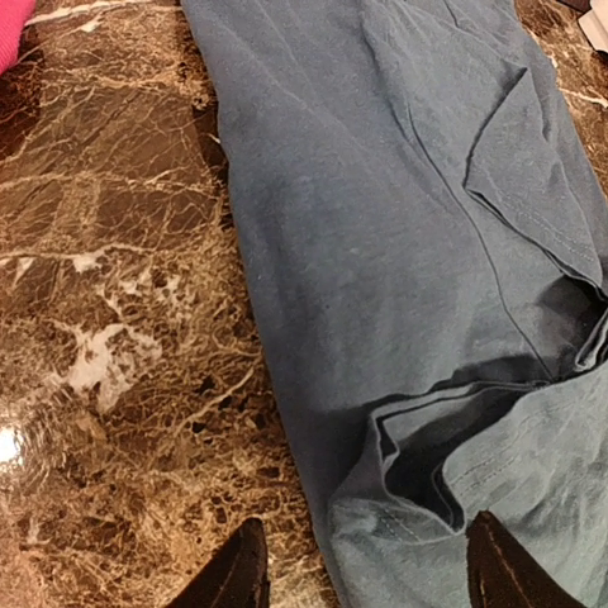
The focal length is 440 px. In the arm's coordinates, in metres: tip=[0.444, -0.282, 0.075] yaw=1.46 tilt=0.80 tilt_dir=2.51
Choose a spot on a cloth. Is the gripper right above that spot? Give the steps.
Cloth: at (466, 354)
Spot straight below the gripper: (297, 499)
Error right in the picture: about 0.065 m
Error up in the picture: about 0.052 m
Picture right, in the arm's axes = (cos(yaw), sin(yaw)) = (cos(1.46), sin(1.46)) = (0.111, 0.994)
Picture up, in the arm's axes = (-sin(yaw), cos(yaw)) = (-0.994, 0.111)
Move = error right * picture right + error up * picture up = 0.065 * (0.111, 0.994) + 0.052 * (-0.994, 0.111) = (-0.044, 0.070) m
New position = tip + move = (0.444, -0.282) + (-0.044, 0.070) = (0.400, -0.212) m
Length of the move = sqrt((-0.044)^2 + 0.070^2) = 0.083 m
Lined up (within 0.02 m)? 0.083 >= 0.02, so no
